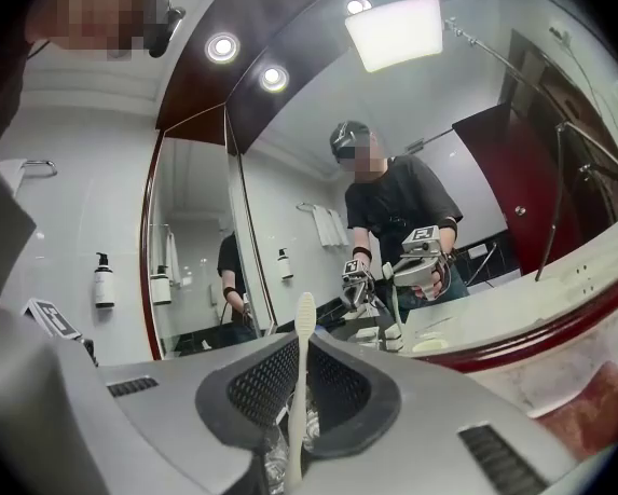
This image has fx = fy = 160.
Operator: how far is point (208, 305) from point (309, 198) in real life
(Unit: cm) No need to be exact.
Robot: Around 143 centimeters.
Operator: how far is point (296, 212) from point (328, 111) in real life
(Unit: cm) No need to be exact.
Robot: Around 84 centimeters.
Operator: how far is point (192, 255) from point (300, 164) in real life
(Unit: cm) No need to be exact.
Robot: Around 145 centimeters.
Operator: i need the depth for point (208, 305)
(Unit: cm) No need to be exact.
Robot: Around 142 centimeters.
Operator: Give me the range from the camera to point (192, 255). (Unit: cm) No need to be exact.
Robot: Around 149 centimeters.
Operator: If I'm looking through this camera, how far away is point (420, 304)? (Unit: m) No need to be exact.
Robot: Around 0.67 meters.
